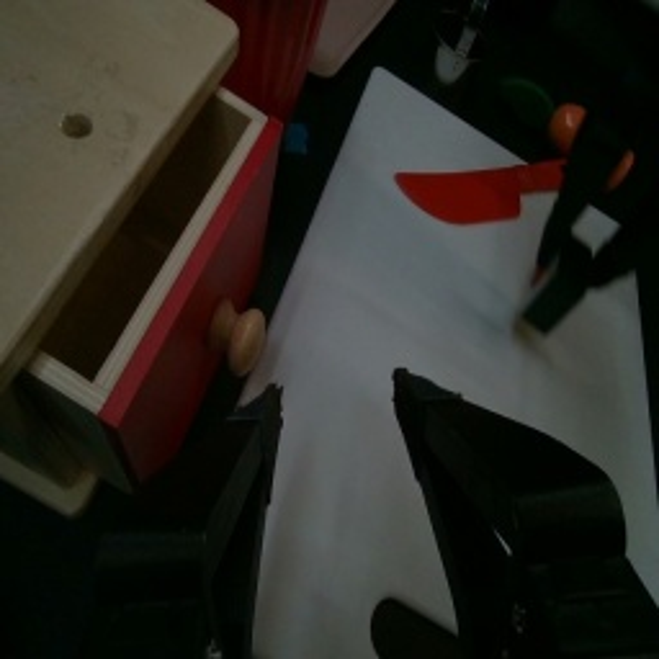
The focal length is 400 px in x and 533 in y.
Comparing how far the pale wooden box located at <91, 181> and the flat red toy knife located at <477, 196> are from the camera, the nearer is the pale wooden box.
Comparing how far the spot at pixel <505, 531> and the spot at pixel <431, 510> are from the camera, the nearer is the spot at pixel <505, 531>.
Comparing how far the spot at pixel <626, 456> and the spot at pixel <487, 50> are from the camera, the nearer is the spot at pixel <626, 456>.
